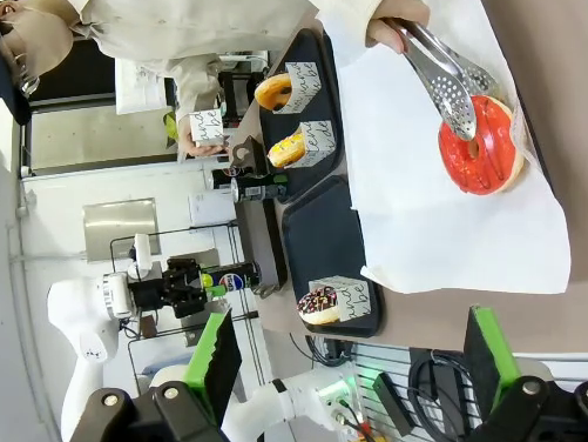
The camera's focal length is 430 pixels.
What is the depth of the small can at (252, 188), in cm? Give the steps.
Physical size ≈ 11.6 cm
Edges: (231, 190), (286, 186)
Apparent size = sqrt((286 - 231)^2 + (190 - 186)^2) = 55 px
Depth = focal length * physical size / apparent size = 430 * 11.6 / 55 = 90.7 cm
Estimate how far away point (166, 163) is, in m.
4.37
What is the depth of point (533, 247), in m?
0.34
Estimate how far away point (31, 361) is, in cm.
328.6
